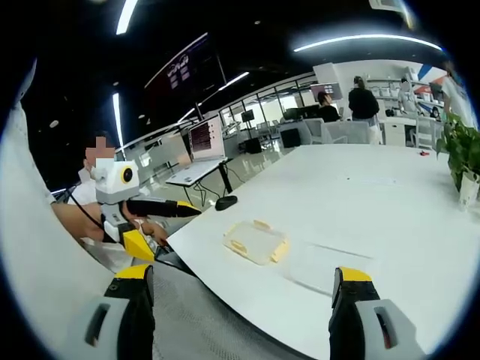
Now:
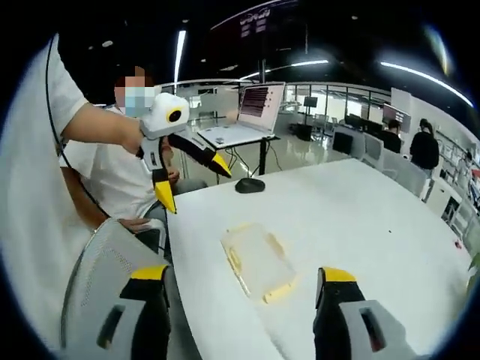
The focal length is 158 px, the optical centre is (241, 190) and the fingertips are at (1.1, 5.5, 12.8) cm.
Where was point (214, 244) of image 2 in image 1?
[219, 248]
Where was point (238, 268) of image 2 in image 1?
[244, 250]
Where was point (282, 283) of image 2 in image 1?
[278, 243]
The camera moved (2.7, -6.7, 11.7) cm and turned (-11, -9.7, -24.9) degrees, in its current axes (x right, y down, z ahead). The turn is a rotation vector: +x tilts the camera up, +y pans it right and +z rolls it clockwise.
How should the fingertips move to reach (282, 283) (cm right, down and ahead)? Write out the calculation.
Match in image 1: (278, 243)
Lens distortion: too large to triangulate
Depth by eye ≈ 25.5 cm
Right of the camera ≈ 7.9 cm
Down from the camera ≈ 17.5 cm
Offset = (right, down, depth) - fingertips = (7.9, 17.5, 25.5) - (1.1, 5.5, 12.8) = (6.8, 12.0, 12.7) cm
Between the fingers? no
